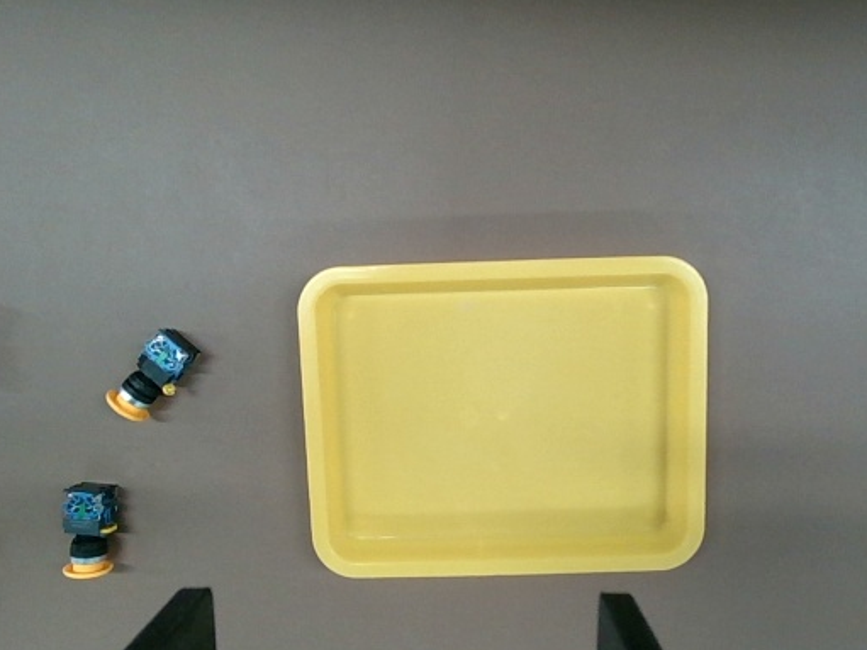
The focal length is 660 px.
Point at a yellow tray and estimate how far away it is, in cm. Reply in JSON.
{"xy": [504, 420], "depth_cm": 57.4}
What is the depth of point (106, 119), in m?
0.551
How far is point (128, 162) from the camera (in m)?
0.555
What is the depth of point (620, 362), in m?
0.566
